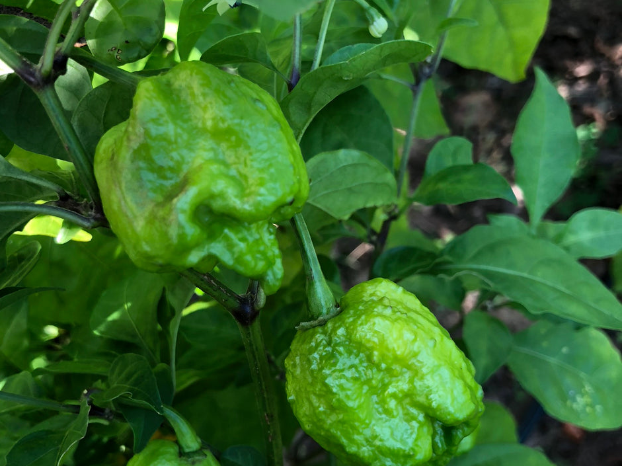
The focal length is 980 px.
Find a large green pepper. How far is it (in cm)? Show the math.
Position in the image: (201, 173)
Endpoints: (157, 77), (267, 291)
Apparent span = √((267 - 157)² + (291 - 77)²) = 241 px
Actual span ≈ 5.1 cm
Distance = focal length · actual span / apparent span = 980 · 5.1 / 241 = 20.7 cm
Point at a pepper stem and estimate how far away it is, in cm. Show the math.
Position in the image: (314, 275)
Endpoints: (297, 213), (325, 320)
Apparent span = √((325 - 297)² + (320 - 213)²) = 111 px
Actual span ≈ 2.8 cm
Distance = focal length · actual span / apparent span = 980 · 2.8 / 111 = 24.7 cm
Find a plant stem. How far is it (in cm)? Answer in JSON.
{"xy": [265, 400], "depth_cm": 26.6}
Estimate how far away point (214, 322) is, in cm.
31.1
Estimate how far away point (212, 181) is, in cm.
20.1
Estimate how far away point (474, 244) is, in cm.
31.3
